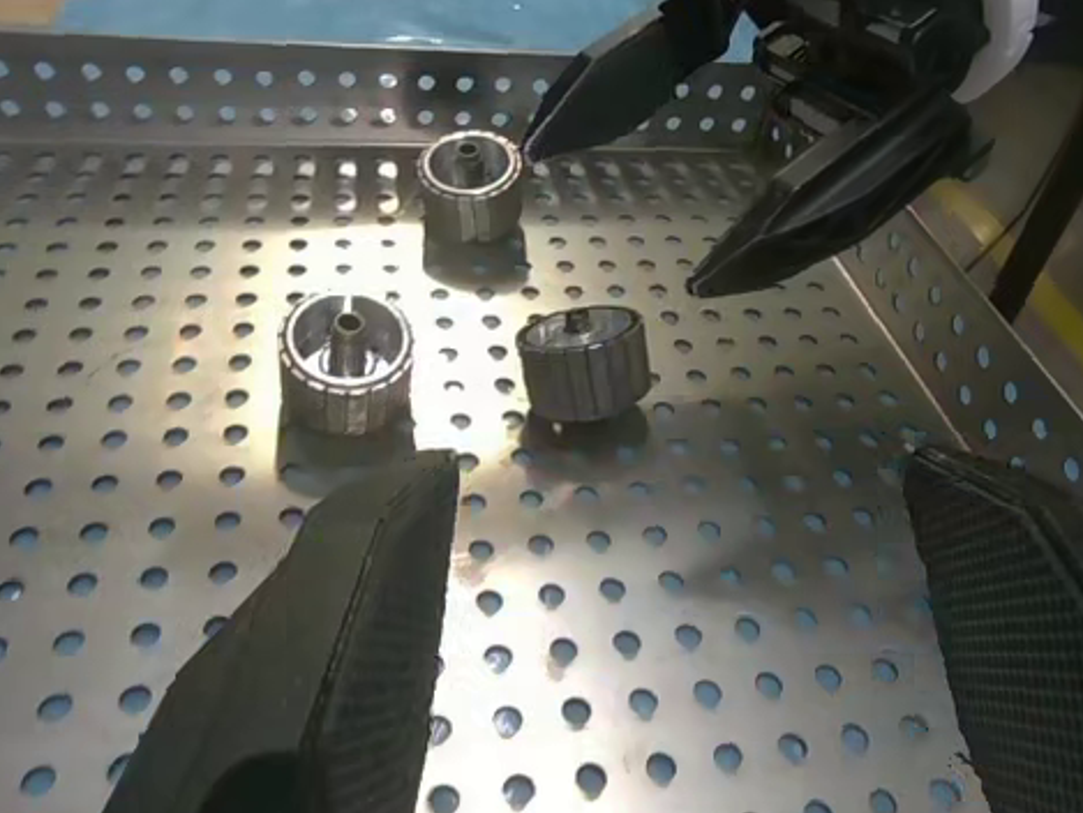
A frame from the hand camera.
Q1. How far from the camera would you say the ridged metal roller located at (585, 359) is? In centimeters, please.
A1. 24 centimeters.

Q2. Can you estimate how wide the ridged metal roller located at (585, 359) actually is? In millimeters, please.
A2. 34 millimeters.

